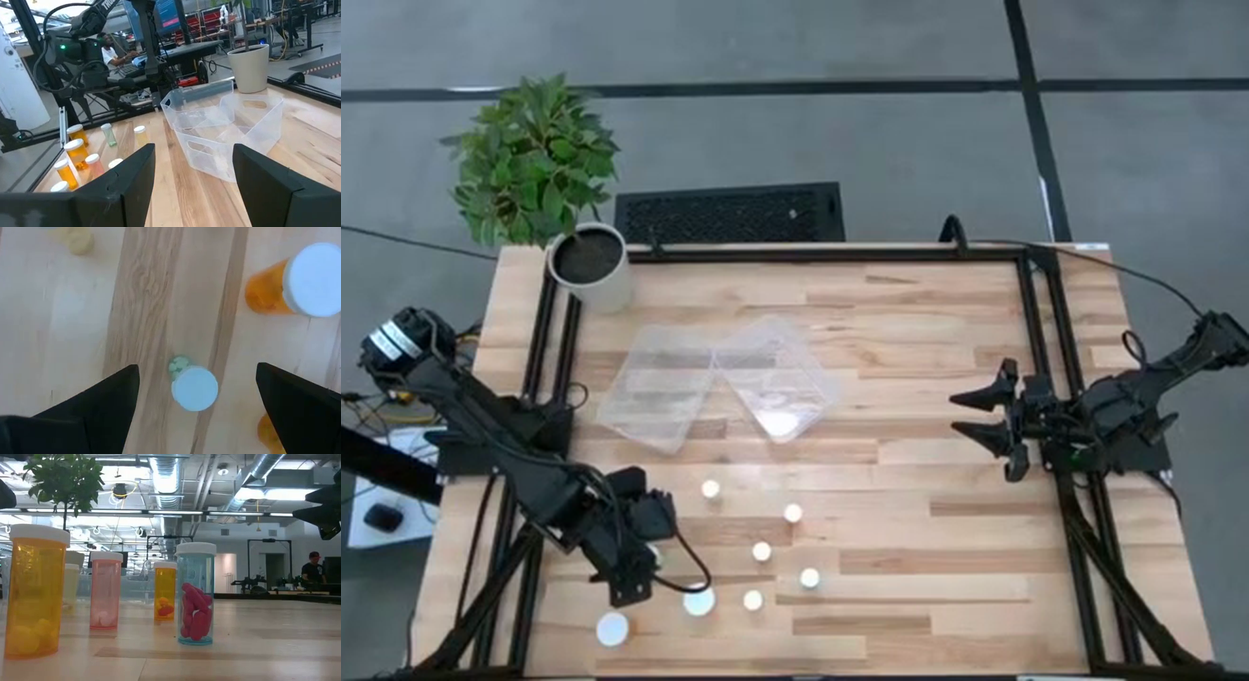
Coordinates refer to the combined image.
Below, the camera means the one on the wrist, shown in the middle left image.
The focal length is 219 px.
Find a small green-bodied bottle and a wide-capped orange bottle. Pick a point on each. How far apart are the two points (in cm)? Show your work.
Small green-bodied bottle: pixel (194, 388), depth ≈ 12.0 cm
Wide-capped orange bottle: pixel (320, 279), depth ≈ 12.5 cm
Difference in the image plane ≈ 9.6 cm
Depth difference = 12.5 - 12.0 = 0.5 cm
Total distance = sqrt(difference in the image plane^2 + depth difference^2) = sqrt(9.6^2 + 0.5^2) = 9.6 cm
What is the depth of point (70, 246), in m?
0.151
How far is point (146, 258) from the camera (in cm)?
17.5
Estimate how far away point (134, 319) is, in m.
0.177
